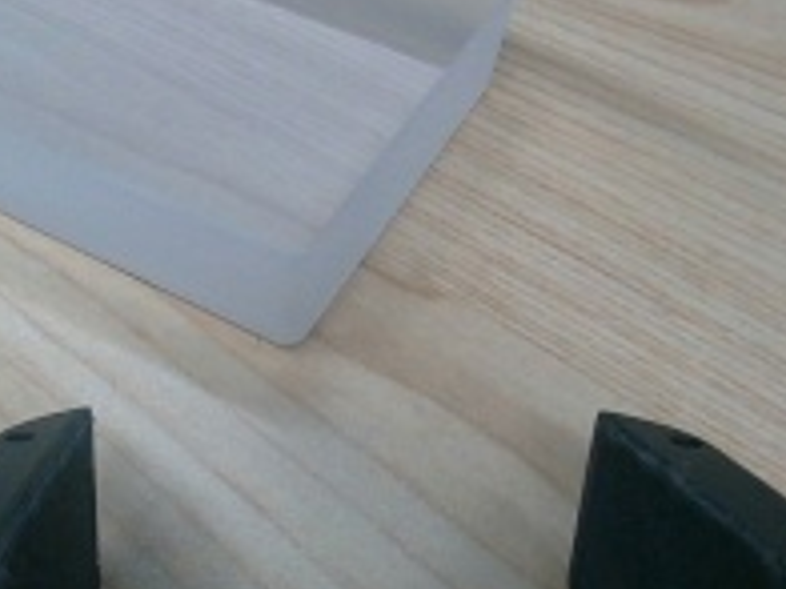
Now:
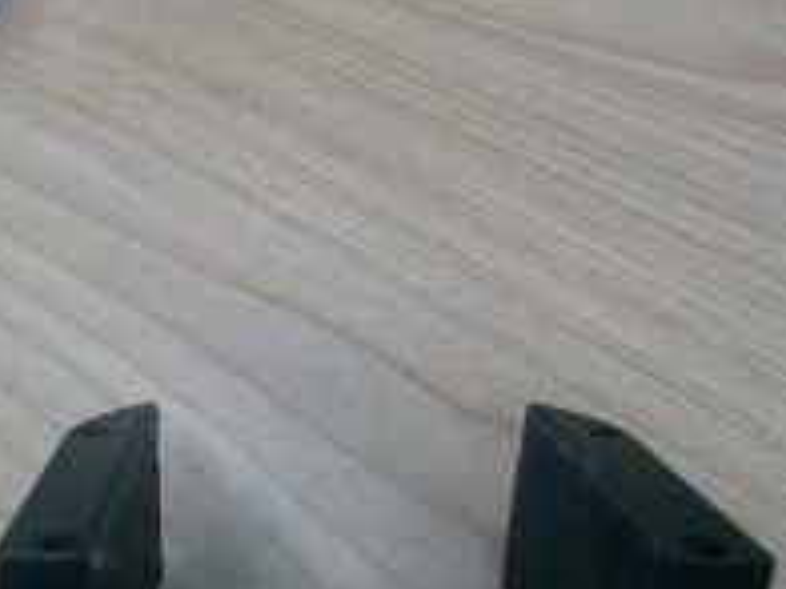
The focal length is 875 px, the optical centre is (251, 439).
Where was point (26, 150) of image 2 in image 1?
out of view
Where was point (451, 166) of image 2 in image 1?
[379, 65]
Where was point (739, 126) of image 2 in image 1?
[644, 35]
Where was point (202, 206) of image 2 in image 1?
[142, 98]
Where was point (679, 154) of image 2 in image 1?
[590, 58]
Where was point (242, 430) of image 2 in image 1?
[185, 298]
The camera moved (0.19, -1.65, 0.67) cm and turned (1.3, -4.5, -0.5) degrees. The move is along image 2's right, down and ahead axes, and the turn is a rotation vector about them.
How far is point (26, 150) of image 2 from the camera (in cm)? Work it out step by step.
Match in image 1: out of view, so can't triangulate
Depth by eye: about 15.6 cm
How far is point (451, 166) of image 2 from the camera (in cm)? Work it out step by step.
Match in image 1: (379, 65)
Lens distortion: small
With the camera's turn undone = (379, 65) rotated by (-1.3, 4.5, 0.5) degrees = (452, 84)
Parallax in y = 84 - 166 = -82 px
Pixels from centre = 84 - 439 = -355 px
Depth = (focal length * move down - pixels from centre * move ahead) / parallax = (875 * (-1.65) - (-355) * 0.67) / (-82) = (-1443.75 - (-237.85)) / (-82) = -1205.9 / (-82) = 14.7 cm
